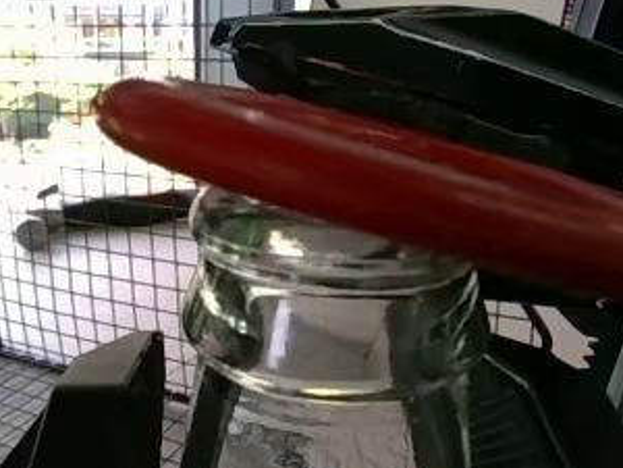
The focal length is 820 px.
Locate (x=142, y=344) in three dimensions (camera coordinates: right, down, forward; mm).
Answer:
(-20, 13, 95)

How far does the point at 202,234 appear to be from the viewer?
0.264 ft

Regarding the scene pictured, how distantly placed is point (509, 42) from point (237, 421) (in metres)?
0.059

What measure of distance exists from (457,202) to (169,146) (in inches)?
0.75

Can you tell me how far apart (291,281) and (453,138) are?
0.129 ft

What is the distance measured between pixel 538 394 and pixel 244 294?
1.16 inches

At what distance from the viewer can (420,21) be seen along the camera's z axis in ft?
0.336

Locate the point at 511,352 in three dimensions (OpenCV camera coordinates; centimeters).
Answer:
(2.0, 1.2, 8.5)

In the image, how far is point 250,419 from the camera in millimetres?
82

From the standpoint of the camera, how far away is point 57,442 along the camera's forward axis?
0.077 metres

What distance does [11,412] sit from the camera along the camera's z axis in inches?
14.42

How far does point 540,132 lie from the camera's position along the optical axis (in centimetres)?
11.3

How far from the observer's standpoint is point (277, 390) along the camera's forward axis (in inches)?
3.11

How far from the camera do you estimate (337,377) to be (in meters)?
0.077

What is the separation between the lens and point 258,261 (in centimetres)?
7.7

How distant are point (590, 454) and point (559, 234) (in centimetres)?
2.6

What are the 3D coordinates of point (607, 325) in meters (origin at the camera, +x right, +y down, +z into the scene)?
(0.047, 0.015, 0.136)
